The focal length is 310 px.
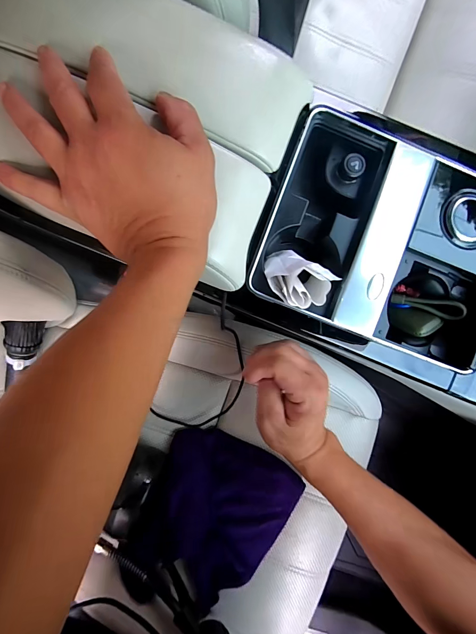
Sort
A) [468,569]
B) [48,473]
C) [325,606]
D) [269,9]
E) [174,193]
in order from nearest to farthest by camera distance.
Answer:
1. [48,473]
2. [174,193]
3. [468,569]
4. [269,9]
5. [325,606]

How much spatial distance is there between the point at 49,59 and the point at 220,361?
0.364m

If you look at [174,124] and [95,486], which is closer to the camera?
[95,486]

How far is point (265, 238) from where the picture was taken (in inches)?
12.76

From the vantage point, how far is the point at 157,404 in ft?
1.451

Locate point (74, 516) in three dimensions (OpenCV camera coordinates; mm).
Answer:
(-68, 83, 129)

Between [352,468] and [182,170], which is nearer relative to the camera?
[182,170]

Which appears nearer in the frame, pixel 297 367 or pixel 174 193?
pixel 174 193

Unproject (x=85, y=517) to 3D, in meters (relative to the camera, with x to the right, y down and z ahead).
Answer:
(-0.065, 0.085, 0.133)

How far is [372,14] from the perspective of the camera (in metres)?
0.504

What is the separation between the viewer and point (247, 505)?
437 mm

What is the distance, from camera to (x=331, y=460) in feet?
1.082

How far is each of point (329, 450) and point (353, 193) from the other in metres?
0.295

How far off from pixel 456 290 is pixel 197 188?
0.329 m

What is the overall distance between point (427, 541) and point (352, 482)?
7.7cm

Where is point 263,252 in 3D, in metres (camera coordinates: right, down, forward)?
(0.027, -0.067, 0.326)

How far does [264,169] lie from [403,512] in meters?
0.356

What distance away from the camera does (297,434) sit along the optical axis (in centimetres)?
30.8

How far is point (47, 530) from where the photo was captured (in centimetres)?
11.9

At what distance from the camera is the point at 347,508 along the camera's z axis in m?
0.313

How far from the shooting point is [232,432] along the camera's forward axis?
47.3 cm

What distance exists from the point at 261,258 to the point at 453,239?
22.1 centimetres

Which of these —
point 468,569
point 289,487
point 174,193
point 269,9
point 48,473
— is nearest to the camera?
point 48,473
